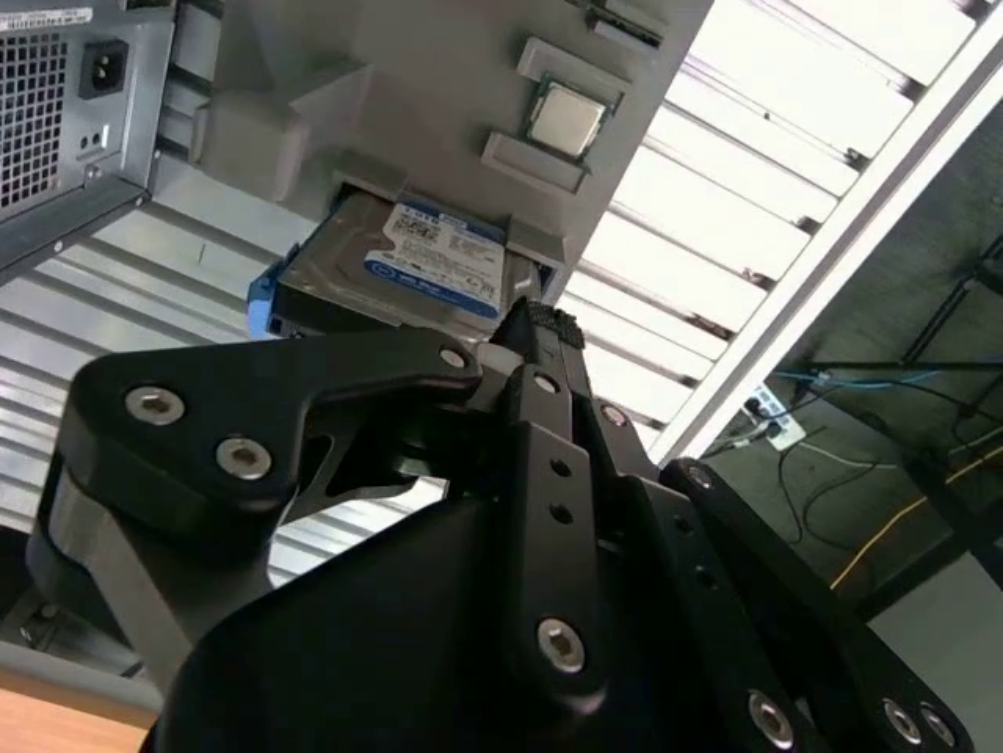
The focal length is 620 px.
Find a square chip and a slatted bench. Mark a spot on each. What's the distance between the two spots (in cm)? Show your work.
Square chip: at (566, 115), depth ≈ 31.2 cm
Slatted bench: at (737, 204), depth ≈ 35.0 cm
Offset in the image plane ≈ 10.7 cm
Depth offset = 35.0 − 31.2 = 3.8 cm
Distance = √(offset in the image plane² + depth offset²) = √(10.7² + 3.8²) = 11.4 cm
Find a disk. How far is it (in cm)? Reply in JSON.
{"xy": [423, 259], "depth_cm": 27.6}
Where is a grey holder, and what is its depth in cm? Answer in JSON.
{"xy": [392, 96], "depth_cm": 32.1}
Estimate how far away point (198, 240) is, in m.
0.375
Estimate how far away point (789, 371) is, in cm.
134.7
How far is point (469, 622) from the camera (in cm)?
7.0
